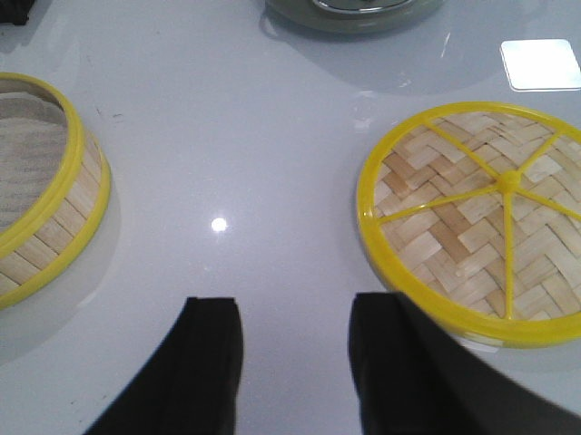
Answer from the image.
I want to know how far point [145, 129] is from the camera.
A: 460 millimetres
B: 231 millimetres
A
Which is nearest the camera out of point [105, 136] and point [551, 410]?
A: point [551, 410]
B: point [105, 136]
A
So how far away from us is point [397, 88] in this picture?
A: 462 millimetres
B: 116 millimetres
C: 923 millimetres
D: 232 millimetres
A
